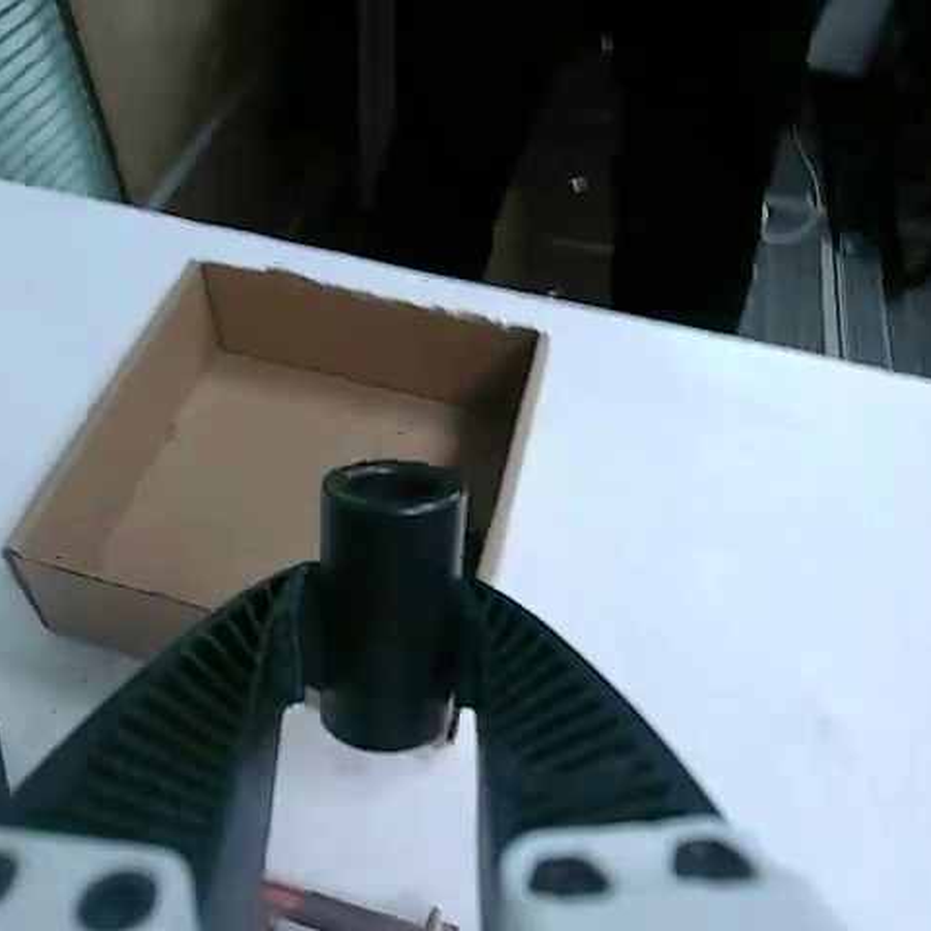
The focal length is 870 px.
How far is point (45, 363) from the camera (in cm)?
39.3
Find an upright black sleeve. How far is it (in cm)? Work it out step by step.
Location: (392, 604)
Edge pixels: (378, 752), (399, 461)
Span in the image = sqrt((399 - 378)^2 + (752 - 461)^2) = 292 px
Physical span: about 4.7 cm
Depth = focal length * physical span / span in the image = 870 * 4.7 / 292 = 14.0 cm
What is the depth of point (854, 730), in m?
0.297
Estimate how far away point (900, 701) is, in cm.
30.4
